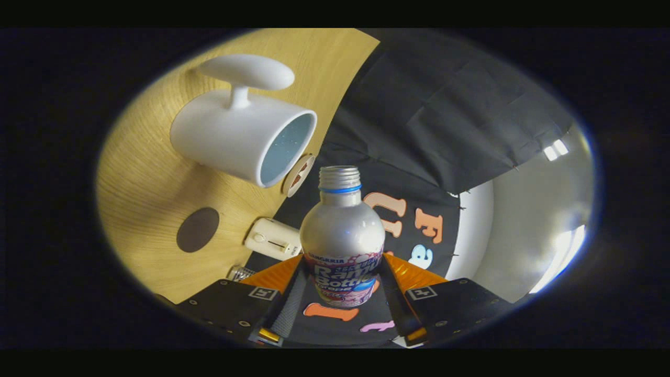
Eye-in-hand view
Question: Give me the range from the camera to the point at column 425, row 117. Measure in cm.
Answer: Around 66.9 centimetres

Question: Give me the range from the camera to the point at column 384, row 314. Measure in cm.
Answer: Around 69.6 centimetres

Question: Give me the range from the camera to the point at column 352, row 178. Measure in cm.
Answer: Around 10.7 centimetres

Question: Give me the range from the camera to the point at column 332, row 231. Measure in cm.
Answer: Around 10.5 centimetres

